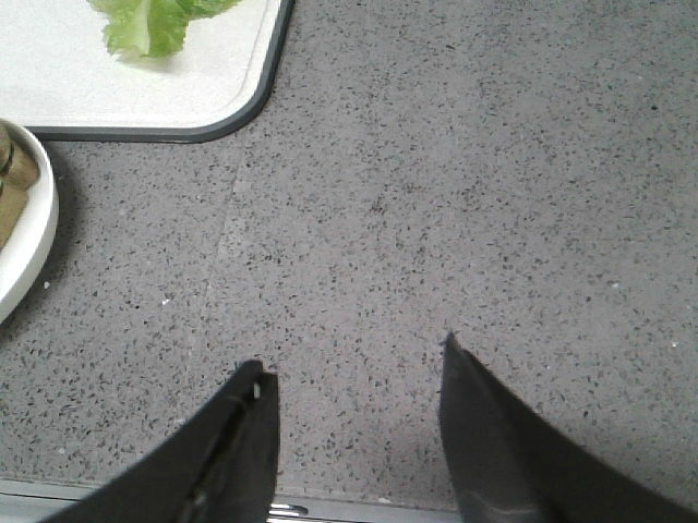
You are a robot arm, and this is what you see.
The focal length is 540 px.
Operator: Next: pixel 665,278 or pixel 290,26, which is closer to the camera? Return JSON.
Robot: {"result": "pixel 665,278"}
Operator: Compare the depth of pixel 621,153 and pixel 513,356. Which is farther? Return JSON.
Robot: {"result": "pixel 621,153"}
Operator: Where along the depth axis is pixel 315,339, counting from the camera? (Unit: centimetres) Return JSON.
Robot: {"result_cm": 25.6}
Operator: What's the depth of pixel 589,221 in this frame? (Unit: centimetres) Return JSON.
Robot: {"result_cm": 27.1}
Operator: Can you measure pixel 621,153 to pixel 52,289? (Unit: centimetres) Return JSON.
Robot: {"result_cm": 31.1}
Operator: Tell me the distance from the viewpoint to pixel 52,289. (Unit: centimetres) Return JSON.
Robot: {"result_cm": 28.6}
